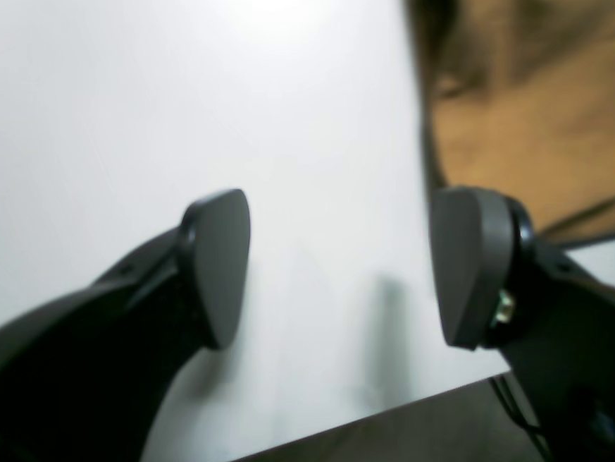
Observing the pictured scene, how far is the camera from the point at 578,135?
0.515 feet

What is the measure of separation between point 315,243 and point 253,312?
0.036 meters

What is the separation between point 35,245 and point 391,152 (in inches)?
5.13

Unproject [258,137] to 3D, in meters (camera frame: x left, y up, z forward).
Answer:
(0.017, 0.034, 0.143)

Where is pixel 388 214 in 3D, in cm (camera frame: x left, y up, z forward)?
(-3.4, 0.7, 15.5)

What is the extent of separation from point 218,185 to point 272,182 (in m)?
0.019

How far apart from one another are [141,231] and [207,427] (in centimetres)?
8.3

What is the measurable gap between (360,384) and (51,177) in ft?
0.460

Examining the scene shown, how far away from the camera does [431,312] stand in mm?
164

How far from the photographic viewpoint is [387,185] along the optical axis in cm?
15.2

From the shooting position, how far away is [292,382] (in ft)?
0.528

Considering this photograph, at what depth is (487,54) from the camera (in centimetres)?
14.1

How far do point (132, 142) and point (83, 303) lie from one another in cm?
8.6

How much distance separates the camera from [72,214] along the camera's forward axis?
0.457 ft

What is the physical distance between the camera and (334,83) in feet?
0.470

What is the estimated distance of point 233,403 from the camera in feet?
0.522

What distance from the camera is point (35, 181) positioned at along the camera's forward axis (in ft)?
0.447

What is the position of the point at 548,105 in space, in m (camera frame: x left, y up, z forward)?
(-0.104, 0.054, 0.155)
